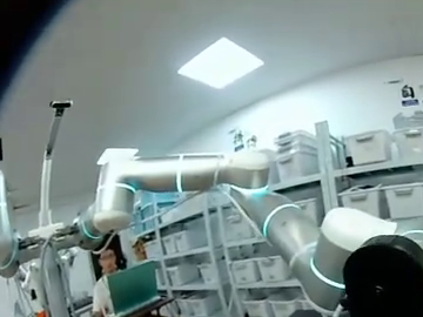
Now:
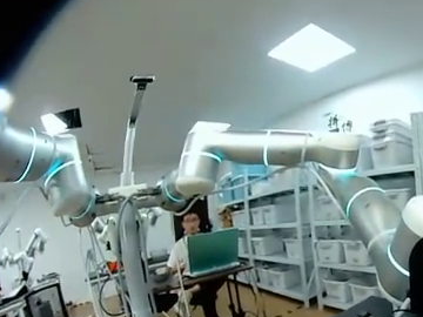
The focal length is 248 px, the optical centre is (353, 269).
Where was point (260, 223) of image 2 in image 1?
[173, 252]
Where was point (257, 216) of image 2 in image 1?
[170, 245]
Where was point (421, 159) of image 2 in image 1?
[326, 167]
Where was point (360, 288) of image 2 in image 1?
[280, 303]
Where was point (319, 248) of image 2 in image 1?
[234, 269]
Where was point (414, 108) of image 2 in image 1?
[318, 118]
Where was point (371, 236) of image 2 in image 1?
[293, 253]
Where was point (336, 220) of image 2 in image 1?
[248, 238]
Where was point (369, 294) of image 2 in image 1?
[292, 308]
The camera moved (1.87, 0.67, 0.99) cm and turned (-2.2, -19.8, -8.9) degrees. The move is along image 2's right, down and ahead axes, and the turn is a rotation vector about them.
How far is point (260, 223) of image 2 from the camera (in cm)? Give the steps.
Match in image 1: (173, 252)
Lens distortion: too large to triangulate
Depth ≈ 292.6 cm
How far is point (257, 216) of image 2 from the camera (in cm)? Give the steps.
Match in image 1: (170, 245)
Lens distortion: too large to triangulate
Depth ≈ 292.3 cm
